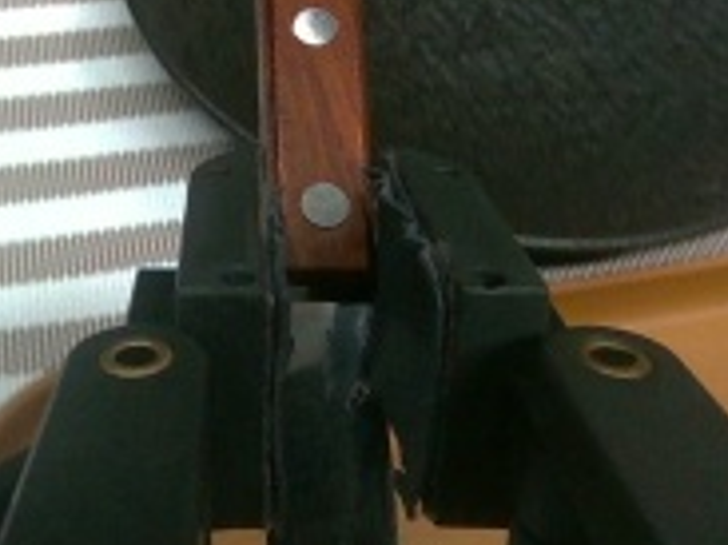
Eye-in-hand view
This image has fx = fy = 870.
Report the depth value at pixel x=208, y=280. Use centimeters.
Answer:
In this image, the depth of pixel x=208, y=280 is roughly 7.6 cm.
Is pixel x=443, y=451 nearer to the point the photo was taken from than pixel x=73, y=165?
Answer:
yes
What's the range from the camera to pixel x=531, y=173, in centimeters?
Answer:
The distance between the camera and pixel x=531, y=173 comes out to 21.6 cm.
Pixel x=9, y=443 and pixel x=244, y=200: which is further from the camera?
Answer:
Measured from the camera, the farther of pixel x=9, y=443 and pixel x=244, y=200 is pixel x=9, y=443.
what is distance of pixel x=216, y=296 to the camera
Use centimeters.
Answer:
The z-distance from the camera to pixel x=216, y=296 is 7.4 cm.
